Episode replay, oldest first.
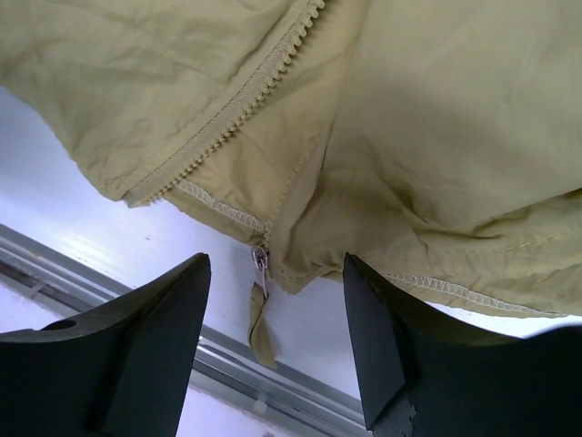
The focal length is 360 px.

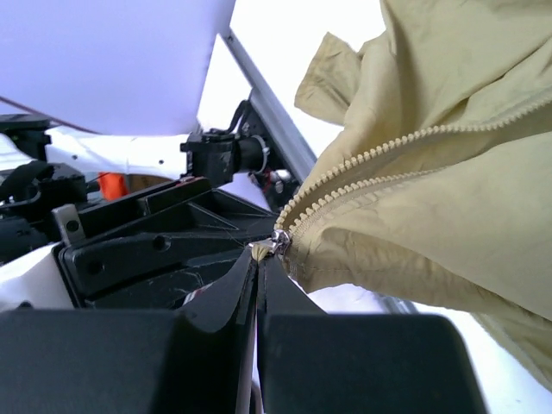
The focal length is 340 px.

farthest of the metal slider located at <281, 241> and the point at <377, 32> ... The point at <377, 32>
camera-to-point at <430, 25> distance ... 27.4 centimeters
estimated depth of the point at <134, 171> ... 49.8 centimeters
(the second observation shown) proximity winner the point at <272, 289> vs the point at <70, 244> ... The point at <272, 289>
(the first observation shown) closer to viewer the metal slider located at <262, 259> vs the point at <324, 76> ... The point at <324, 76>
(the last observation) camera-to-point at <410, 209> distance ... 18.2 centimeters
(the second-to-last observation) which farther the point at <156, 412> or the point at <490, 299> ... The point at <490, 299>
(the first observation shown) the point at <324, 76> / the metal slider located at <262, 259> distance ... 8.3 centimeters
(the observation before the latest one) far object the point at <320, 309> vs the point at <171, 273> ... The point at <320, 309>
